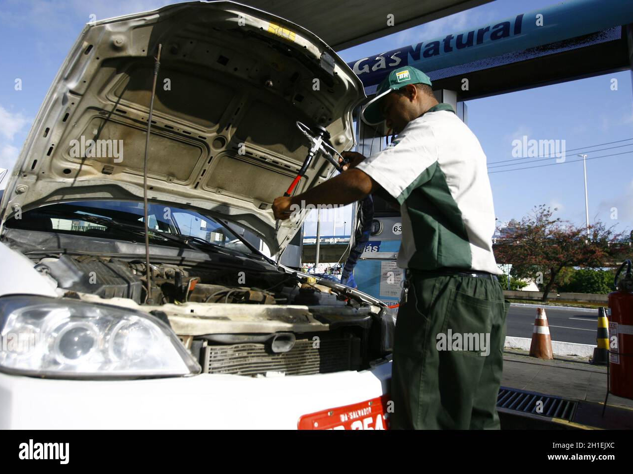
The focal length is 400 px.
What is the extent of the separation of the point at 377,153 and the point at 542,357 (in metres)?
5.11

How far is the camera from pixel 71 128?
2210mm

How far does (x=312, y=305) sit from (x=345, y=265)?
1.09m

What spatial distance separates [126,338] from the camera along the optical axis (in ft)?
3.99

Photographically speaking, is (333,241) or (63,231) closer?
(63,231)

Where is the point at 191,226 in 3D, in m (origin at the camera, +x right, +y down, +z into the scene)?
(-0.96, -0.08, 3.09)

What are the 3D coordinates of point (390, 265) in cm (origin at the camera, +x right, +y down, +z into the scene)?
(105, 40, 569)

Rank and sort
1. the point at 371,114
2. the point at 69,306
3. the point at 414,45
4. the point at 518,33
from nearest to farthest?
the point at 69,306, the point at 371,114, the point at 518,33, the point at 414,45

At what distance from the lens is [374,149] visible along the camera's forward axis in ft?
18.8

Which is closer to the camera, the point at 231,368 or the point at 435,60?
the point at 231,368

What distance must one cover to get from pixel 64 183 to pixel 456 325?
226 centimetres

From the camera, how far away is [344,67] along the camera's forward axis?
93.3 inches

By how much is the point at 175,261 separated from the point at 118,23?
1.27 metres

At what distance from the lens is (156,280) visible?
6.74ft

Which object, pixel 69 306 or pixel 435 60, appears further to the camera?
pixel 435 60

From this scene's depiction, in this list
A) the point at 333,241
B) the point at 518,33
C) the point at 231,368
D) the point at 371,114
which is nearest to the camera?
the point at 231,368

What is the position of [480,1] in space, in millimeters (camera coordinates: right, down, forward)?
(1810, -2594, 4428)

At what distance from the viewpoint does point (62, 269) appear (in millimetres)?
1632

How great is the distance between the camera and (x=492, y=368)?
156 centimetres

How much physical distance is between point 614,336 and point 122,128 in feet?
12.6

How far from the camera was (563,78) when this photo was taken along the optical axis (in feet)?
15.1

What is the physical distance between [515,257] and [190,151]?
21.6 metres

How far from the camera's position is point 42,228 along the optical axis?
2310 mm
